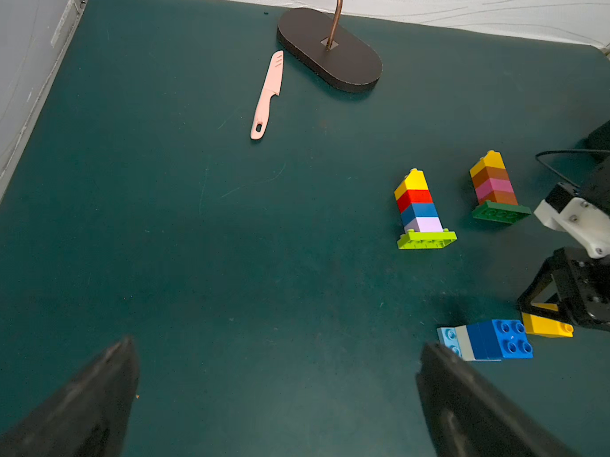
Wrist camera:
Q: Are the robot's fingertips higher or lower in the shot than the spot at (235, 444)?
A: Higher.
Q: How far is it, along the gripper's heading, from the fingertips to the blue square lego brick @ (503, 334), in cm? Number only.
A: 13.8
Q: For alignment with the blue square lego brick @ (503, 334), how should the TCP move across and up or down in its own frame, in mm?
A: right 220, then down 158
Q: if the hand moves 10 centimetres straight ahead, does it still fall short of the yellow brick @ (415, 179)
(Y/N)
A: Y.
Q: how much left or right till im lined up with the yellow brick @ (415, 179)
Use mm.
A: right 184
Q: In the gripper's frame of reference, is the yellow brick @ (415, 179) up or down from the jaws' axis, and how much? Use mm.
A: down 78
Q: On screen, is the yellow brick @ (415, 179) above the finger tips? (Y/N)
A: Y.
